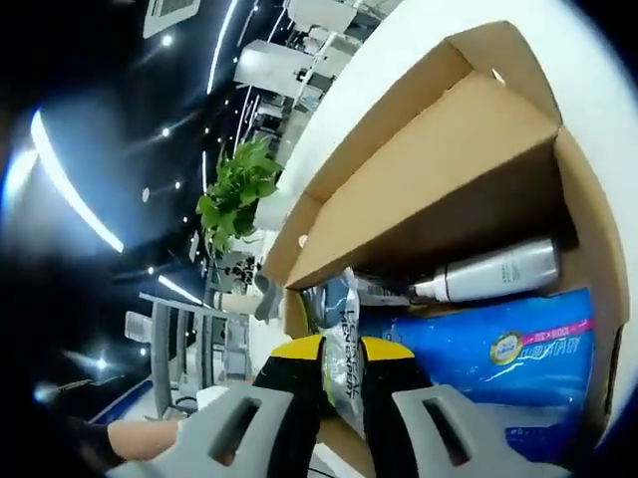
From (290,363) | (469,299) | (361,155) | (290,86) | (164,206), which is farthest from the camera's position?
(290,86)

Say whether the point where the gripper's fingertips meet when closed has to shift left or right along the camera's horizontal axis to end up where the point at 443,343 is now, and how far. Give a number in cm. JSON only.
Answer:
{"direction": "right", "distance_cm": 4.9}

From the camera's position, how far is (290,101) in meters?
4.840

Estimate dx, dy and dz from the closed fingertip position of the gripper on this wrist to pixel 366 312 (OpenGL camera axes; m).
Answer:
(0.015, -0.004, -0.044)

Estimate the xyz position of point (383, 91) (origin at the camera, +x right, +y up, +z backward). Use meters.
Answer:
(0.090, 0.289, -0.315)

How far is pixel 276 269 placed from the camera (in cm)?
26.8

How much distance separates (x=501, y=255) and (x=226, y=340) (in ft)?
8.291

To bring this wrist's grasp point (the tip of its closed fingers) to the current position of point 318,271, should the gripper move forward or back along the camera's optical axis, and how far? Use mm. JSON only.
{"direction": "forward", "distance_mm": 54}

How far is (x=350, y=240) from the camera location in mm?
145

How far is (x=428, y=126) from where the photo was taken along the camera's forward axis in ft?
0.436

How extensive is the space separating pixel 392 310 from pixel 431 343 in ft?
0.239

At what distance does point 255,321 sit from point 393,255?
119.1 cm

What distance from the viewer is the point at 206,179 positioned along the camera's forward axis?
4659 millimetres

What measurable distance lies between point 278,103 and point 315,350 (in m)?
6.464

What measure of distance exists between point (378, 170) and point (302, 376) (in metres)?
0.170

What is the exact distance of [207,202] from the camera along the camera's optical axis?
1.755 ft

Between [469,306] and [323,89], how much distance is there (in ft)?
16.014

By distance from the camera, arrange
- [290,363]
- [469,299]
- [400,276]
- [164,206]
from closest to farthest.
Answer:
[290,363] → [469,299] → [400,276] → [164,206]

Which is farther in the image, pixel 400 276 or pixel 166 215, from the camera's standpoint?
pixel 166 215

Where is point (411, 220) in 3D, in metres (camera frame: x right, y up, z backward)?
(0.036, 0.011, -0.095)

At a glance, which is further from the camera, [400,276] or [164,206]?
[164,206]

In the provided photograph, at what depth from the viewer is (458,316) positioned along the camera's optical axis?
0.105 metres

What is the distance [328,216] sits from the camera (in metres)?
0.257

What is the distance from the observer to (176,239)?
12.303 feet

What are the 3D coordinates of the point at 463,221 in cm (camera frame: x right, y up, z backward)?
(6.2, 1.1, -8.9)

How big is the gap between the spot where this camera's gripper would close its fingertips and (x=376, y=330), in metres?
0.034

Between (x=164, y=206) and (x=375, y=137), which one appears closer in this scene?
(x=375, y=137)
